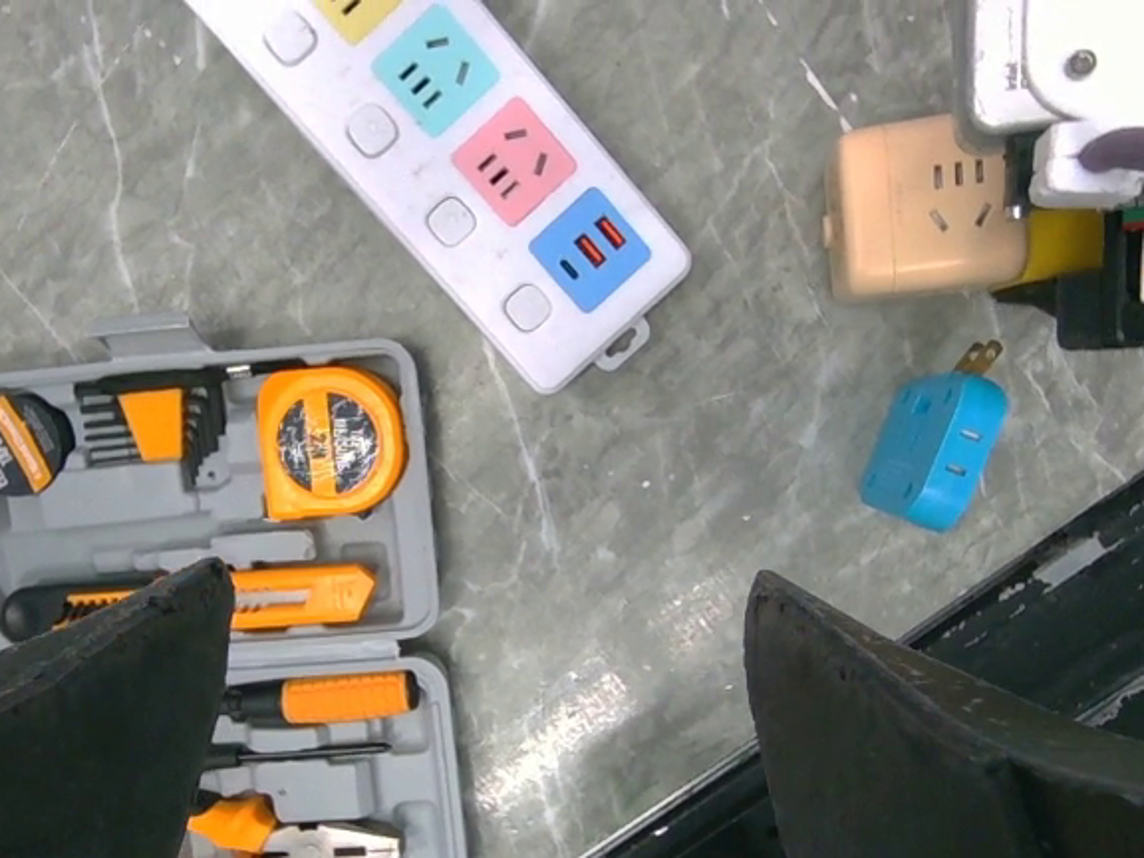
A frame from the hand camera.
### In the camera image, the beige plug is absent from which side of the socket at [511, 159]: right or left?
left

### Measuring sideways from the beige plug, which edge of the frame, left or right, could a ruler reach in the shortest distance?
right

